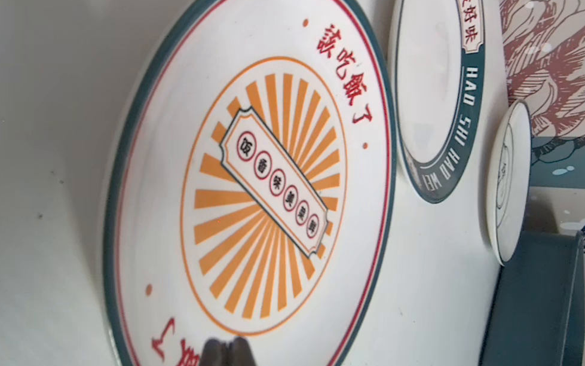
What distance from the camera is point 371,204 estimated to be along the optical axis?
0.242 m

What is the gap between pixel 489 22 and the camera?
0.443 metres

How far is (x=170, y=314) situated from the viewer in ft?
0.462

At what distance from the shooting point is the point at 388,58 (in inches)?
9.70

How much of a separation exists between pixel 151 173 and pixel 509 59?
52.2cm

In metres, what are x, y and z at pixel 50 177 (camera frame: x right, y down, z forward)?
(-0.066, -0.001, 0.101)

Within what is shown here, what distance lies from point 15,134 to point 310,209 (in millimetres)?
136

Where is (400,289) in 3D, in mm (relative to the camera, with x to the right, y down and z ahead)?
(74, 70, 326)

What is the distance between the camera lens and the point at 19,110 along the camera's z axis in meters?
0.091

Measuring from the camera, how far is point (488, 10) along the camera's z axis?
433 millimetres

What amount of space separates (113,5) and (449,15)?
28.9 cm

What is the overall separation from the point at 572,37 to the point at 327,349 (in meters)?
0.449

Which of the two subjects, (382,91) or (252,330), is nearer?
(252,330)

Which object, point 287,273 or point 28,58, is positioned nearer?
point 28,58

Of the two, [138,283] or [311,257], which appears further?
[311,257]

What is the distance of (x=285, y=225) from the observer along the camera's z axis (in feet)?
0.613

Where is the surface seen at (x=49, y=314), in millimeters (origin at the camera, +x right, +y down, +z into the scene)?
(-68, 34, 108)

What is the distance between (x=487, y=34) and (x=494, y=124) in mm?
107

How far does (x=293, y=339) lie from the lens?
0.201 meters

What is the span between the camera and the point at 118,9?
0.356 feet

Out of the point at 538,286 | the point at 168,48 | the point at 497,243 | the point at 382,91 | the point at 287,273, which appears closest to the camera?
the point at 168,48

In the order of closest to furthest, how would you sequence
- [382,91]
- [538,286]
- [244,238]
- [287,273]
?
[244,238]
[287,273]
[382,91]
[538,286]
